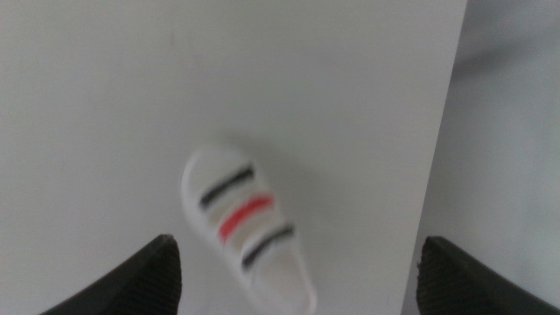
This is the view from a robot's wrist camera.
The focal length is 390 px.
<question>Quick one: depth of the shoe seen at column 245, row 225? Tell me briefly.</question>
<answer>Somewhere near 23.5 centimeters.</answer>
<question>Is the point at column 472, row 171 set back farther from the camera than the table seen at column 131, row 104? Yes or no?</question>
<answer>Yes</answer>
<question>what depth is the point at column 37, row 181 at
Tell me briefly.</question>
<answer>It's 24.3 centimeters away.</answer>
<question>Please determine how far apart the point at column 264, row 231 and the table seen at column 131, row 104 are. Tell me briefly.</question>
<answer>Somewhere around 12.2 centimeters.</answer>
